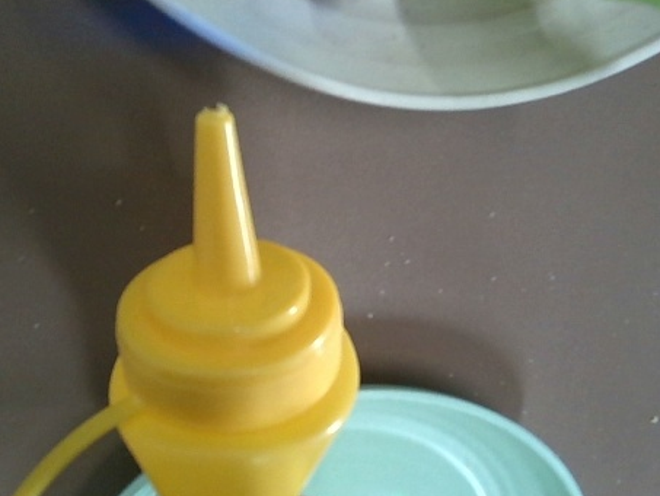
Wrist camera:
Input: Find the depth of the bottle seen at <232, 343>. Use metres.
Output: Approximately 0.091 metres.
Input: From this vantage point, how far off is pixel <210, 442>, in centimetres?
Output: Close to 9.1 centimetres.
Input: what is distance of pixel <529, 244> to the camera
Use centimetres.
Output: Approximately 18.9 centimetres.
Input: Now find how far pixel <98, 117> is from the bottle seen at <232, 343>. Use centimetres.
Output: It's about 7.4 centimetres.
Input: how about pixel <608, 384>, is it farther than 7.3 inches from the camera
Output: yep
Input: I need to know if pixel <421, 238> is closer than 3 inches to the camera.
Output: nope
